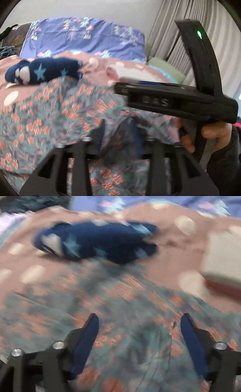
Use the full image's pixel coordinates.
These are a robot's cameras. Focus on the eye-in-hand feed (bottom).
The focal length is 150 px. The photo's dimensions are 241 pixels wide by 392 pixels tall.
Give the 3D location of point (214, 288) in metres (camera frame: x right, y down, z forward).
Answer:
(0.159, -0.006, 0.227)

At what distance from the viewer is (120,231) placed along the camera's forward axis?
281 millimetres

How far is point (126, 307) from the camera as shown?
249 mm

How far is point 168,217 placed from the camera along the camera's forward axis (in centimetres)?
47.6

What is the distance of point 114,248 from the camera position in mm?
284

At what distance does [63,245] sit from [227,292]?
0.376 metres

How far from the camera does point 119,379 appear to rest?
0.577 feet

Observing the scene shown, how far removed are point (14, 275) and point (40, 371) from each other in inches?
18.14

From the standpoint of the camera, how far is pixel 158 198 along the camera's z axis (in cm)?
73.1

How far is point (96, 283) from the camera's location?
0.950 ft

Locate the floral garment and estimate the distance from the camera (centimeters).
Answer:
(129, 342), 21.6 centimeters

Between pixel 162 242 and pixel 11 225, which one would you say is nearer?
pixel 162 242

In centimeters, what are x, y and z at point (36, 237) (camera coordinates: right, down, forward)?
(-28.8, -17.7, 43.3)

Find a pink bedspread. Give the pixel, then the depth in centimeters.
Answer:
[169,247], 42.0 centimeters

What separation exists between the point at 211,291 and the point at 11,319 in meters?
0.406

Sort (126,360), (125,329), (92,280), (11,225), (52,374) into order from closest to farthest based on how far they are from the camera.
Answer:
(52,374) → (126,360) → (125,329) → (92,280) → (11,225)

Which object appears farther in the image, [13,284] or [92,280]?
[13,284]

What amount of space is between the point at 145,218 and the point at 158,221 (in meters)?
0.060

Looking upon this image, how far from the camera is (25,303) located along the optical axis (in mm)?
299
